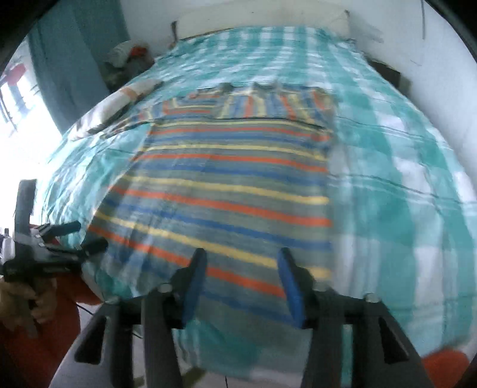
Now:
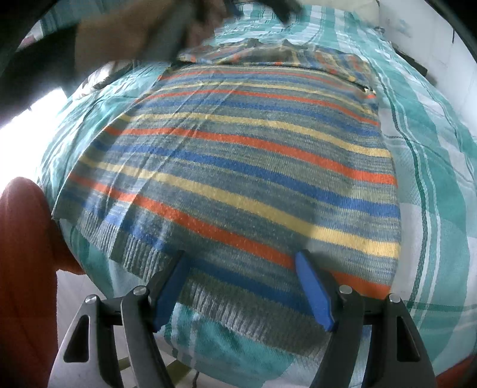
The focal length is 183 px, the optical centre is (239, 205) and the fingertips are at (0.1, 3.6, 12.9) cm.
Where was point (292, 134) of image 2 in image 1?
[251, 196]
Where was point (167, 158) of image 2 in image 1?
[168, 220]
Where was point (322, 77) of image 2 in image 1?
[282, 127]
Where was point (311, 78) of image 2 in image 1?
[273, 131]
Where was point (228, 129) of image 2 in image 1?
[207, 195]
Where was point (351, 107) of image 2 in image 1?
[302, 159]
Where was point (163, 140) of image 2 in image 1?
[162, 204]
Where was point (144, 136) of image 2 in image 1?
[146, 199]
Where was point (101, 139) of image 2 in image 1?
[110, 197]
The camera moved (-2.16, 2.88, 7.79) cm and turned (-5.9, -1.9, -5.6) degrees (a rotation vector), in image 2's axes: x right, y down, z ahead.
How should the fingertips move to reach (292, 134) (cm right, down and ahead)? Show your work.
Match in image 1: (251, 196)
Lens distortion: too large to triangulate
Depth by eye ≈ 14.7 cm
Right of the camera ≈ 4.6 cm
Down from the camera ≈ -6.2 cm
Offset = (right, down, depth) - fingertips = (4.6, -6.2, 14.7) - (0.1, 3.6, 12.9) = (4.5, -9.8, 1.8) cm
Would the fingertips close on that exact spot? no
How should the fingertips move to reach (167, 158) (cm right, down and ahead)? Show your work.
Match in image 1: (168, 220)
Lens distortion: too large to triangulate
Depth by eye ≈ 15.5 cm
Right of the camera ≈ -6.6 cm
Down from the camera ≈ -4.3 cm
Offset = (right, down, depth) - fingertips = (-6.6, -4.3, 15.5) - (0.1, 3.6, 12.9) = (-6.7, -7.9, 2.6) cm
Would the fingertips close on that exact spot? no
